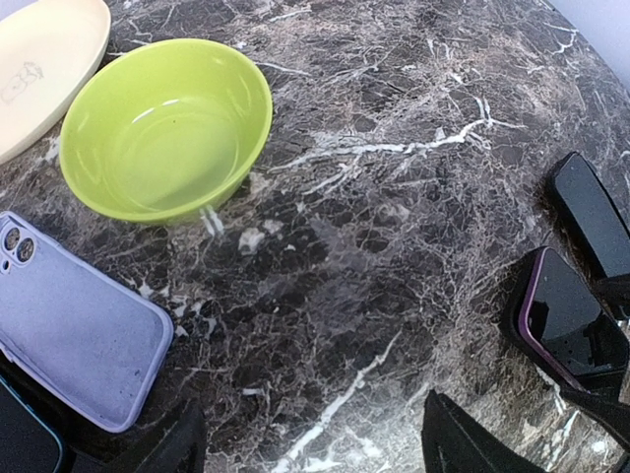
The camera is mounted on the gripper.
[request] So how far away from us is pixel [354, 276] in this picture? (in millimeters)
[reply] Around 188 millimeters.
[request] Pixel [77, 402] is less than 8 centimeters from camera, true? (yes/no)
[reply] no
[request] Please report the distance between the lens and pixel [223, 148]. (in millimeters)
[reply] Looks like 189 millimeters.
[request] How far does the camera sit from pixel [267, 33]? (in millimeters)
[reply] Looks like 240 millimeters.
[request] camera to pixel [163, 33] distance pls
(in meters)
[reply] Roughly 0.231 meters.
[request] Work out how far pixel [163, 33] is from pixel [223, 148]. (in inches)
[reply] Straight line: 5.7 inches.
